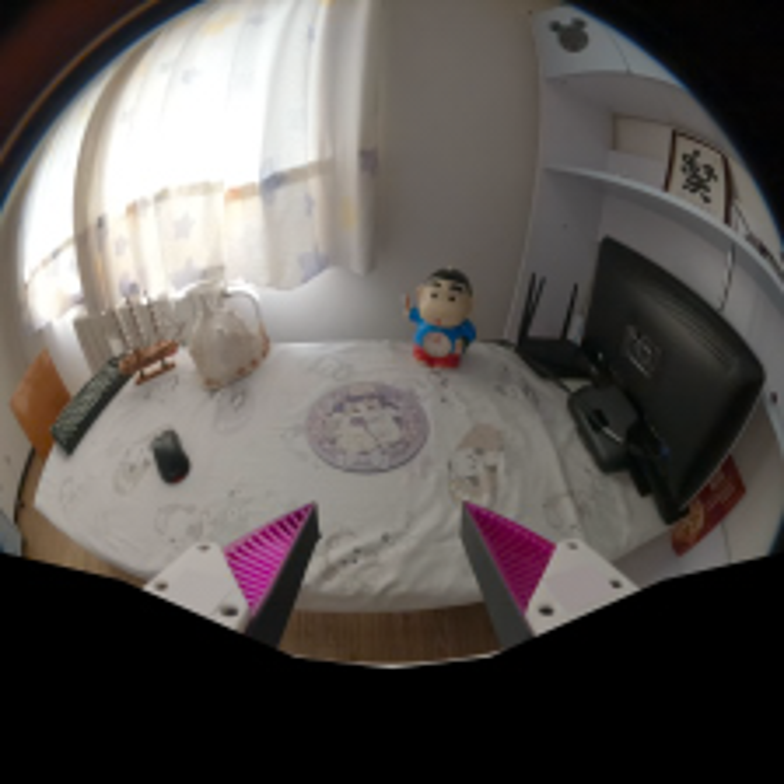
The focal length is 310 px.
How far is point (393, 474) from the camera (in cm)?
48.6
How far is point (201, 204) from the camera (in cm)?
64.9
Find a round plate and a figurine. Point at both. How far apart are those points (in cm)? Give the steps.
Round plate: at (365, 428), depth: about 55.5 cm
Figurine: at (446, 299), depth: about 58.8 cm
Difference in the image plane: about 29.6 cm
Depth difference = 58.8 - 55.5 = 3.3 cm
Distance = sqrt(difference in the image plane^2 + depth difference^2) = sqrt(29.6^2 + 3.3^2) = 29.8 cm
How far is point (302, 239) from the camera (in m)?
0.701
